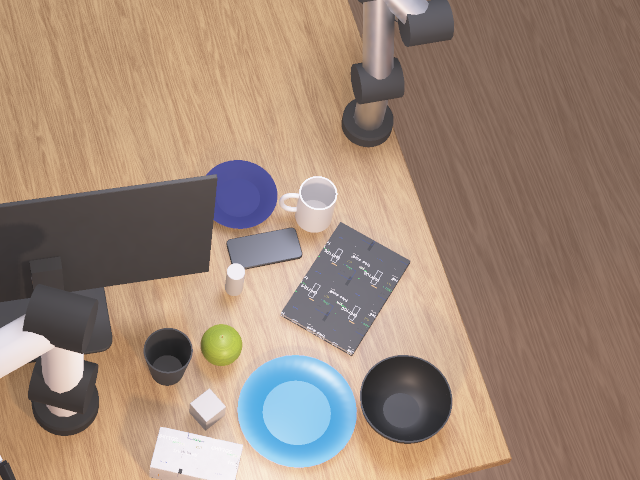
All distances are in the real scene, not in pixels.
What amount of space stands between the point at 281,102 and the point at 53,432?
85.8cm

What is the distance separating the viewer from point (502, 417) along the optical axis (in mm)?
4196

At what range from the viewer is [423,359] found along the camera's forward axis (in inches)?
128.28

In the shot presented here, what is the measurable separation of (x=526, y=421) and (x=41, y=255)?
5.230 ft

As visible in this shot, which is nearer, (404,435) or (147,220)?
(147,220)

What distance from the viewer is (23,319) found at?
2.875 metres

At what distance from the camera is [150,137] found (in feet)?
11.461

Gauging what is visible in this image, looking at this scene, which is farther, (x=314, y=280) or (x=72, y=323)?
(x=314, y=280)

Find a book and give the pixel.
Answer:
(345, 288)

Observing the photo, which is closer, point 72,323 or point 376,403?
point 72,323

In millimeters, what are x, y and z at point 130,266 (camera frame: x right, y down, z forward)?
(-350, 49, 3148)

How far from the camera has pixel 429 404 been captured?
3280 millimetres

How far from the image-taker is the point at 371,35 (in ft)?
10.797

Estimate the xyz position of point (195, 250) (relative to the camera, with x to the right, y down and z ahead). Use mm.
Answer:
(-229, 19, 3144)

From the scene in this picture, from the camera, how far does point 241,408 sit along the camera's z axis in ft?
10.616

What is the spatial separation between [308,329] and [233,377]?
0.584ft

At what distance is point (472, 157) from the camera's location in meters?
4.517

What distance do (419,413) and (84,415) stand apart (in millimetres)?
638

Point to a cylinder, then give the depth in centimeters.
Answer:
(234, 279), 328.6 centimeters
